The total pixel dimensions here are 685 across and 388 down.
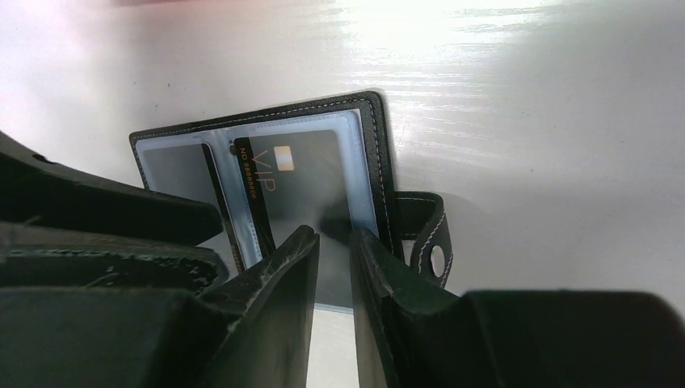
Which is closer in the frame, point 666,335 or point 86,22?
point 666,335

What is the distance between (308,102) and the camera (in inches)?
5.91

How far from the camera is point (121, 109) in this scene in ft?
0.689

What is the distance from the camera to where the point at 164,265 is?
0.410 feet

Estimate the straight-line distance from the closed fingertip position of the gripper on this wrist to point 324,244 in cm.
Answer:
1.5

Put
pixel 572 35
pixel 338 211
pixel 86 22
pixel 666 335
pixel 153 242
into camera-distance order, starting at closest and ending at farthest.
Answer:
1. pixel 666 335
2. pixel 572 35
3. pixel 153 242
4. pixel 338 211
5. pixel 86 22

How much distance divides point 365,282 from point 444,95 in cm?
7.2

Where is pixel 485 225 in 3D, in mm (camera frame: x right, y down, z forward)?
(56, 12, 133)

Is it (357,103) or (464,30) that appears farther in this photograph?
(357,103)

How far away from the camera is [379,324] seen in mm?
73

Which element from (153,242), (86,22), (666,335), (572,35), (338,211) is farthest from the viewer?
(86,22)

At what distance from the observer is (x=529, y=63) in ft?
0.362

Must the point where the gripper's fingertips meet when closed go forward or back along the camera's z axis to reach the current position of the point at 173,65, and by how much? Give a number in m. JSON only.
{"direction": "forward", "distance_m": 0.030}

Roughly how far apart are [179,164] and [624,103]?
19.3cm

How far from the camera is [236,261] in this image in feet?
0.633

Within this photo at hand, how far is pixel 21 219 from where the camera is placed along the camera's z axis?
145 millimetres

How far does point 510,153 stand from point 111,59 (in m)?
0.217

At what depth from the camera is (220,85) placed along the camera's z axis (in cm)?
17.0

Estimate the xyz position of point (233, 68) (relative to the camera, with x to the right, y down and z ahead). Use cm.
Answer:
(-5.0, -5.8, 16.3)

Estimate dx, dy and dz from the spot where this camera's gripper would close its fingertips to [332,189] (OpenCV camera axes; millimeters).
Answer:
(-1, -20, 3)

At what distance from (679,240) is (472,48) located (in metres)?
0.088

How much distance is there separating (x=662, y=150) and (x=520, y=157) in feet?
0.124

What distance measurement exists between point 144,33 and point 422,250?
0.177 meters

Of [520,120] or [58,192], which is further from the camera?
[58,192]

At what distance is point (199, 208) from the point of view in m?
0.174

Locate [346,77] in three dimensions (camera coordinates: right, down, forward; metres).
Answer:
(0.003, -0.046, 0.139)

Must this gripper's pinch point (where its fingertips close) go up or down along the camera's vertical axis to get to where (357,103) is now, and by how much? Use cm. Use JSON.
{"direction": "up", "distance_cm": 5.3}
